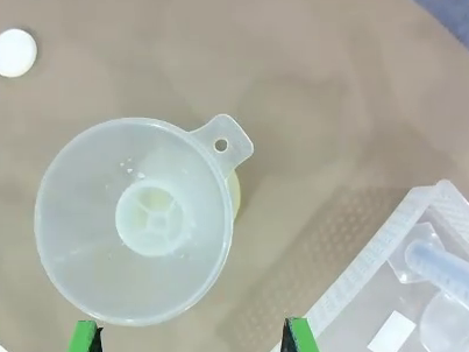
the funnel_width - 10 cm
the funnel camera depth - 25 cm
